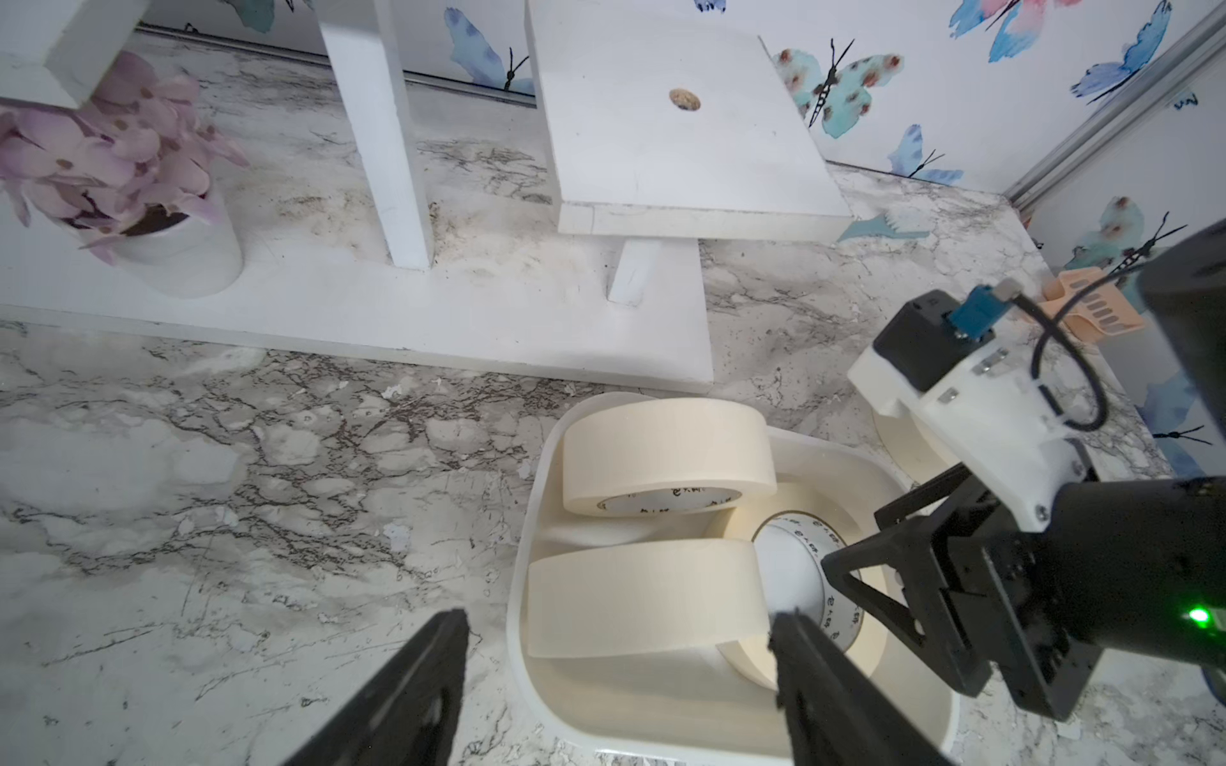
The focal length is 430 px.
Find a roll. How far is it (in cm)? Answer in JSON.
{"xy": [661, 456], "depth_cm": 19.3}
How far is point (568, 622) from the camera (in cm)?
18.2
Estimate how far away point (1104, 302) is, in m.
0.502
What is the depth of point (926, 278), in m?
0.485
